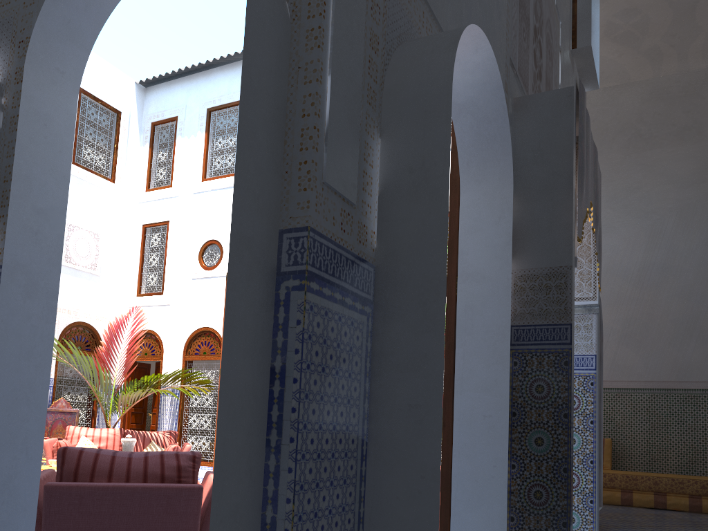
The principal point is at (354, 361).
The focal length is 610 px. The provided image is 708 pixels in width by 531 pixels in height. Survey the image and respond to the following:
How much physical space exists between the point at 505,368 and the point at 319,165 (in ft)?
3.26

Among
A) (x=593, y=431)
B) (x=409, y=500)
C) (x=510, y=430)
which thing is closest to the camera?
(x=409, y=500)

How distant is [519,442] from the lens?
2.69 meters

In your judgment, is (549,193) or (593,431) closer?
(549,193)

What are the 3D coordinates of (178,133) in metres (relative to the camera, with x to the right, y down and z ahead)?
(-2.29, -2.96, 7.89)

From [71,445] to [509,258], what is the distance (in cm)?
520

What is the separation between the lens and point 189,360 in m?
7.37

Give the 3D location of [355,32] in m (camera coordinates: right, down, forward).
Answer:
(0.00, -0.74, 1.36)

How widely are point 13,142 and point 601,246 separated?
3.11 meters

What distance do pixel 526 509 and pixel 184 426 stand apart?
551cm

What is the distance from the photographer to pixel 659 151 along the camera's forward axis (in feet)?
24.2

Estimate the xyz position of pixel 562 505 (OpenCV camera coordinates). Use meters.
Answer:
(0.89, 0.61, 2.57)

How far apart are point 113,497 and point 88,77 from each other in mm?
6917

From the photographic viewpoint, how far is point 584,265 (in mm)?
3655

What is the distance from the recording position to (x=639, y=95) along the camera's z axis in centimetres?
756

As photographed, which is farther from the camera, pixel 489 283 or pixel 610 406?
pixel 610 406

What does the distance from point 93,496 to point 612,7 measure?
6885mm

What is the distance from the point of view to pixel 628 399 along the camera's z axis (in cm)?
721

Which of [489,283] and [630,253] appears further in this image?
[630,253]

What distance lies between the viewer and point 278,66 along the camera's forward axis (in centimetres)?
122

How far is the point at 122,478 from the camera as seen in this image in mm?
2395

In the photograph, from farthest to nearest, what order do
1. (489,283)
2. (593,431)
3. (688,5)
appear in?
(688,5) > (593,431) > (489,283)

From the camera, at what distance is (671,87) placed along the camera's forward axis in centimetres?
740
